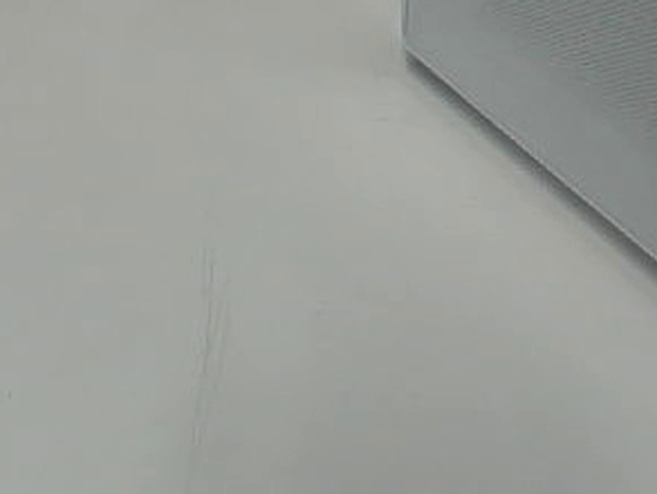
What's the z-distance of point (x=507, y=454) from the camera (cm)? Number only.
41.7

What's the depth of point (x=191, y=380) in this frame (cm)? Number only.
43.7

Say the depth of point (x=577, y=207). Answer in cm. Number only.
49.6

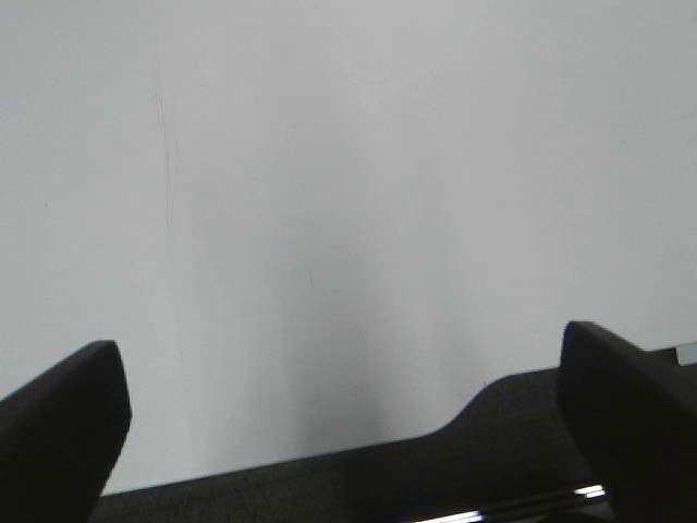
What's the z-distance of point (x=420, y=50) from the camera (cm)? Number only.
39.5

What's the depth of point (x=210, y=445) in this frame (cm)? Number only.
31.2

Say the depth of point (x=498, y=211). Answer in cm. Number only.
36.5

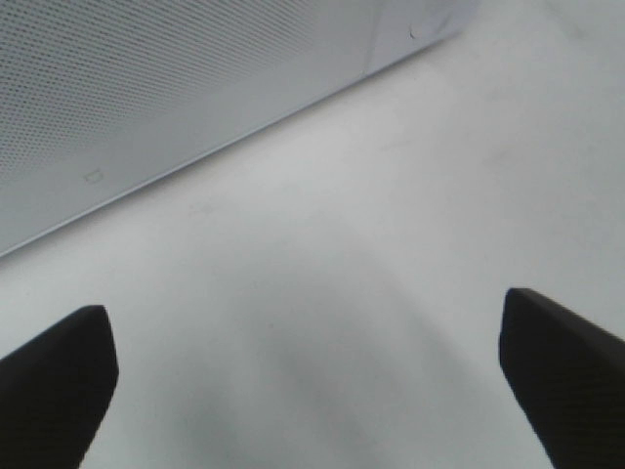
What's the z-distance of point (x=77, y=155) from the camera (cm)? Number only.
22.9

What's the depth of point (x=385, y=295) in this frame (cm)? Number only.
26.1

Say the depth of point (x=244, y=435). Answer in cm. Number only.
22.9

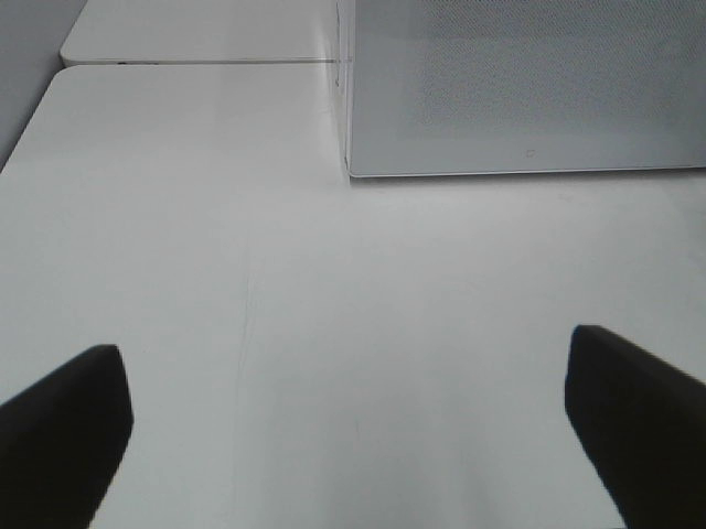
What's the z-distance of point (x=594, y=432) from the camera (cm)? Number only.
11.2

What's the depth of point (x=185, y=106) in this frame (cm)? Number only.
63.5

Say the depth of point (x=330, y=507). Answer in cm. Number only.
34.9

